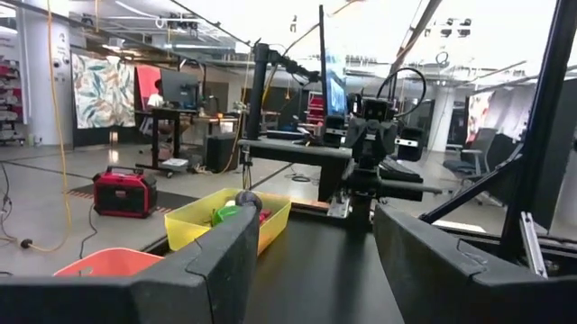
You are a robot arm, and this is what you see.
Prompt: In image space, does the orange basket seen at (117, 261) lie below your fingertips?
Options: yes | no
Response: yes

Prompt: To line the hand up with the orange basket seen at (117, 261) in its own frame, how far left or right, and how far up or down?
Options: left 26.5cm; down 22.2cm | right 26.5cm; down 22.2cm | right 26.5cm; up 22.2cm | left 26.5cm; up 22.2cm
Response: left 26.5cm; down 22.2cm

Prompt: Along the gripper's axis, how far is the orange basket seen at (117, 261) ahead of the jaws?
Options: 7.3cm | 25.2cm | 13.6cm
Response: 25.2cm

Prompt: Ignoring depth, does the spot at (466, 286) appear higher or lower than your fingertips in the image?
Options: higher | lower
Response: lower

